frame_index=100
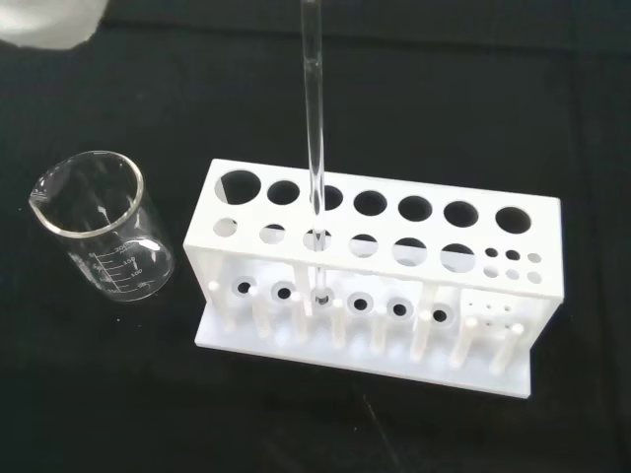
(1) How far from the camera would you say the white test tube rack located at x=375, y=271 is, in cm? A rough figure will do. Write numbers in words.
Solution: thirty-six centimetres
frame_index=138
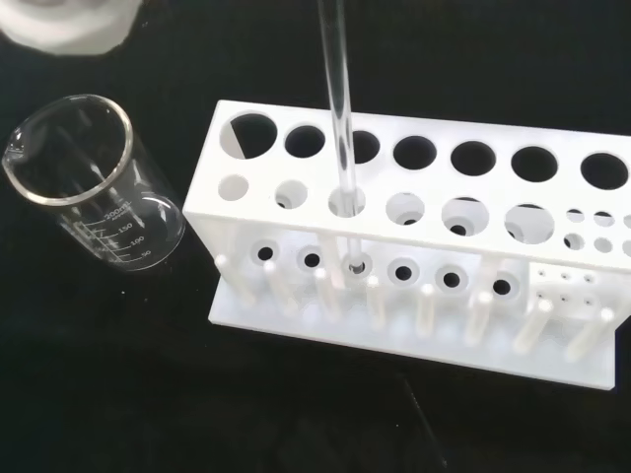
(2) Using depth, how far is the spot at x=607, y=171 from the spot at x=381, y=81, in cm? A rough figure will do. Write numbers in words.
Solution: eighteen centimetres
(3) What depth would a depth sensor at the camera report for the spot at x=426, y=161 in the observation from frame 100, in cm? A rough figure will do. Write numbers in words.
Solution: fifty-one centimetres
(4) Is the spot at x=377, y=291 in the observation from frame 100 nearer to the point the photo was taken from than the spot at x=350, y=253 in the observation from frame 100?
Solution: nope
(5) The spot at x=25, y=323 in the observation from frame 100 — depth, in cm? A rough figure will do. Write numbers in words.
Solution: forty-four centimetres
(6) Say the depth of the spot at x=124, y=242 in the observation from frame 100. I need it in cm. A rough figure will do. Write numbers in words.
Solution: thirty-nine centimetres
